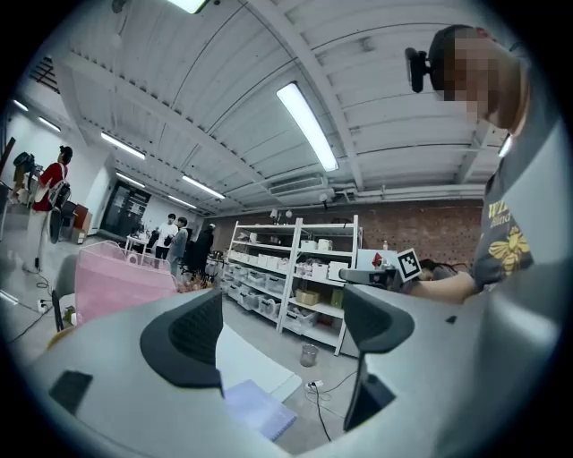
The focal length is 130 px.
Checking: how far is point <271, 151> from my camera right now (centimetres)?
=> approximately 213 cm
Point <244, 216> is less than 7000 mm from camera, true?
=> yes
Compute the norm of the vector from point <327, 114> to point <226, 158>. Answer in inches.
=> approximately 71 in
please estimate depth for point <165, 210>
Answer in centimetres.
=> approximately 451 cm
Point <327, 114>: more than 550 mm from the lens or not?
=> yes
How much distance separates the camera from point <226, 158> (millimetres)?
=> approximately 2201 mm
